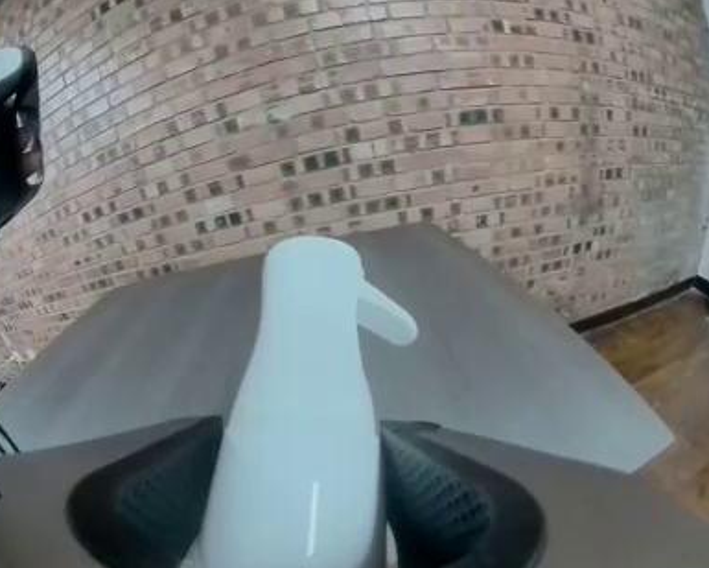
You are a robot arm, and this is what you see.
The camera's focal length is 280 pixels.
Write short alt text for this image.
A gripper holds a white spray bottle above a grey table, with a brick wall behind.
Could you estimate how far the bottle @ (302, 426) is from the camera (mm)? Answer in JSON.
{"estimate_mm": 80}
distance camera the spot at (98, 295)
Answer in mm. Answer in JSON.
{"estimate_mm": 963}
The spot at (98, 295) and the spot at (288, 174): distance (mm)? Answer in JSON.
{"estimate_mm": 1068}
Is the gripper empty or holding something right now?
It's holding something between its two fingers.
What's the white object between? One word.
Fingers
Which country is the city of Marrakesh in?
Morocco
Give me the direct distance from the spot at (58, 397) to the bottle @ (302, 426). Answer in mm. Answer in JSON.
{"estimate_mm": 637}
